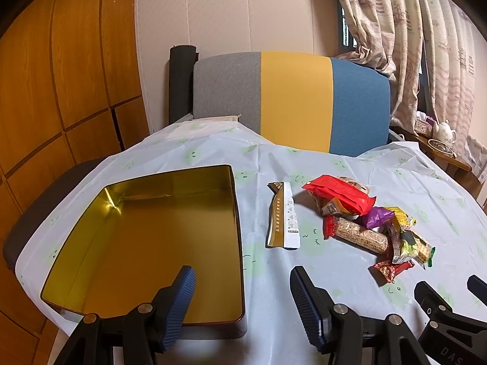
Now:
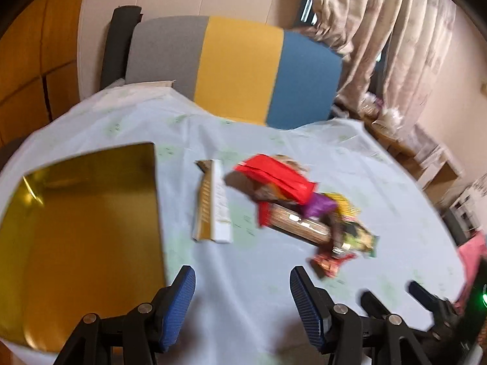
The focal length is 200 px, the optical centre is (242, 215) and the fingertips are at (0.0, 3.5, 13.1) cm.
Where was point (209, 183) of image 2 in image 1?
[281, 201]
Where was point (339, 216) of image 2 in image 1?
[396, 226]
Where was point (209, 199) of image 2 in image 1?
[281, 213]
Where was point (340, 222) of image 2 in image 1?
[397, 231]
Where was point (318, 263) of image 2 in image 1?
[380, 271]
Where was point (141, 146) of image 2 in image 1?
[219, 167]
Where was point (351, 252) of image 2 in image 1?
[408, 259]
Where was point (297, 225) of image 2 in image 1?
[360, 236]
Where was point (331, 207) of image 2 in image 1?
[389, 218]
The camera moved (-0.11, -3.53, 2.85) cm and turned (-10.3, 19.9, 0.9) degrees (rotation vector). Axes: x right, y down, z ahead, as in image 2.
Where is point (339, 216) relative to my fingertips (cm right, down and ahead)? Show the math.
Same point in image 1: (396, 226)
Lens distortion: too large to triangulate
Depth: about 26.2 cm
Right of the camera: about 14.0 cm
Down from the camera: about 0.1 cm
From the fingertips = (right, down, depth) - fingertips = (14.0, 0.1, 26.2) - (0.0, 3.5, 13.1) = (14.0, -3.4, 13.1) cm
Would the fingertips close on that exact spot? no
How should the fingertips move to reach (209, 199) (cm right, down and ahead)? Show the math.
Same point in image 1: (281, 213)
Lens distortion: small
Without the rotation = (281, 213) rotated by (10.3, -19.9, -0.9) degrees = (210, 176)
Shift in y = 176 - 199 = -23 px
Pixels from centre = 176 - 215 = -39 px
Depth = (focal length * move down - pixels from centre * move ahead) / shift = (200 * (-3.53) - (-39) * 2.85) / (-23) = (-706 - (-111.15)) / (-23) = -594.85 / (-23) = 25.9 cm
Right of the camera = (x - centre x) * depth / focal length = (209 - 242) * 25.9 / 200 = -4.3 cm
Down from the camera = (y - centre y) * depth / focal length = (199 - 215) * 25.9 / 200 = -2.1 cm
From the fingertips = (right, down, depth) - fingertips = (-4.3, -2.1, 25.9) - (0.0, 3.5, 13.1) = (-4.3, -5.6, 12.8) cm
Would the fingertips close on that exact spot? no
